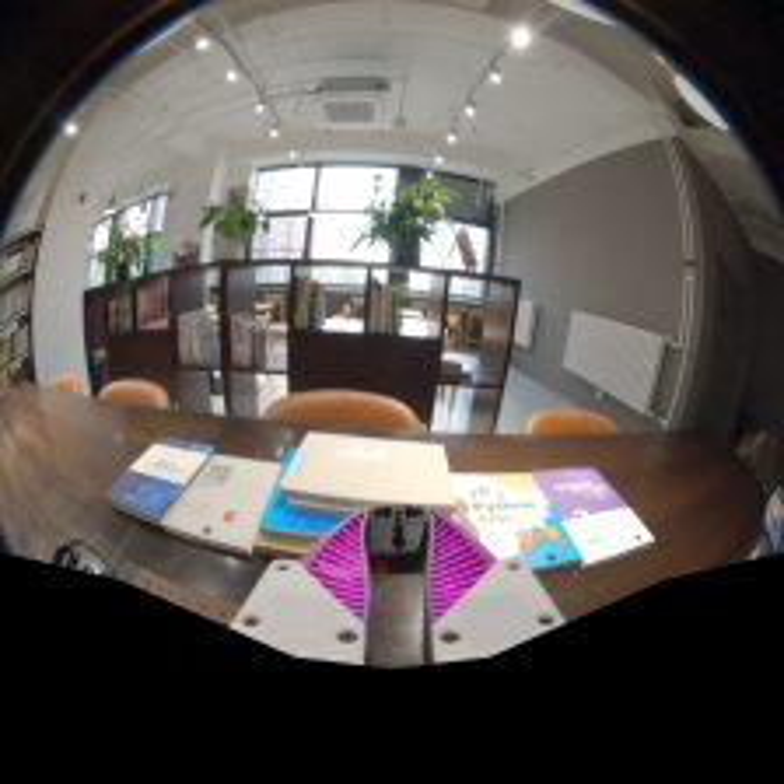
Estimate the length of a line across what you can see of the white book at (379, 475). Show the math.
Real size ~ 22.8 cm
Edges: (293, 468), (450, 482)
Size in the image = sqrt((450 - 293)**2 + (482 - 468)**2) = 158 px
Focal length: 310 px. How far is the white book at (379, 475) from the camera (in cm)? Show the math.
Depth = focal length * real size / size in the image = 310 * 22.8 / 158 = 44.7 cm
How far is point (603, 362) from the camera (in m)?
2.632
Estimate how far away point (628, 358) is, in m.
2.247
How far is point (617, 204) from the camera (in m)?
2.106
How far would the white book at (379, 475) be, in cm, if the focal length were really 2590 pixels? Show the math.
Depth = focal length * real size / size in the image = 2590 * 22.8 / 158 = 373.7 cm
